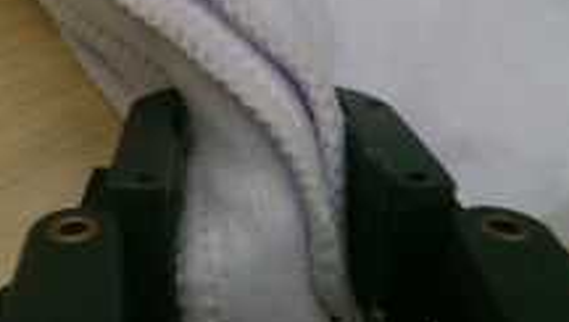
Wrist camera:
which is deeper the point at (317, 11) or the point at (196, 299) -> the point at (317, 11)
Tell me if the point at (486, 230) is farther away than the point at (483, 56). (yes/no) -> no
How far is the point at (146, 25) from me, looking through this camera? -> 8.3 centimetres
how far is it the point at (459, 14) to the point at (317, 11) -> 2.9 centimetres
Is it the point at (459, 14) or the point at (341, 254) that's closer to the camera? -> the point at (341, 254)
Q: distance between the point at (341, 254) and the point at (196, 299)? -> 2.2 centimetres
